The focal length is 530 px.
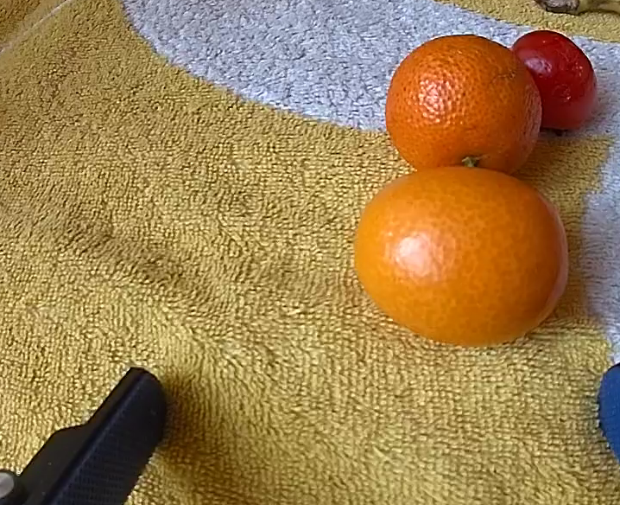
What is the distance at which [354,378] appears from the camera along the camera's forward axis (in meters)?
0.112

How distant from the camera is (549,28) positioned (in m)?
0.168

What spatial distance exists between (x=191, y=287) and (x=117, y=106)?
0.266ft

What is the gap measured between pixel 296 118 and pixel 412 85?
0.050 metres

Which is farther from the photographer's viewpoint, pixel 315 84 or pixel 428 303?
pixel 315 84

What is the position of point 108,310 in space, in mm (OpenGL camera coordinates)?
(-51, -15, -127)

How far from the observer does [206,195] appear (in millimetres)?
146

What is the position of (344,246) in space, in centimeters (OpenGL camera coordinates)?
(0.9, 0.1, -13.3)

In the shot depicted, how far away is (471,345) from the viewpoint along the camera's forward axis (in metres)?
0.104

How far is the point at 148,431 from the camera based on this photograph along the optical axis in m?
0.104

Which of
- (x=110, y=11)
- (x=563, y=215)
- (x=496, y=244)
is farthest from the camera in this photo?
(x=110, y=11)

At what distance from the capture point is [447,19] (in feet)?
0.576

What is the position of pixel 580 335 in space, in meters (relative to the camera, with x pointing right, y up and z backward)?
(0.062, -0.020, -0.110)

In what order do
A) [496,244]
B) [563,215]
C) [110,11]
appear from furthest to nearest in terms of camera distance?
[110,11], [563,215], [496,244]

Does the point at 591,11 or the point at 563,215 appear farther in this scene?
the point at 591,11

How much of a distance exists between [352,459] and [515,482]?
34 millimetres

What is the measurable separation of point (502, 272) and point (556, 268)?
1.3cm

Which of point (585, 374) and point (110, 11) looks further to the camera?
point (110, 11)

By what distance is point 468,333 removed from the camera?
10.0cm

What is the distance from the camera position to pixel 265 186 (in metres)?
0.146

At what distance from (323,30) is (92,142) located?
8.9cm

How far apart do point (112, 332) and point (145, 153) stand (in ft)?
0.193

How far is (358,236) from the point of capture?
0.110 metres
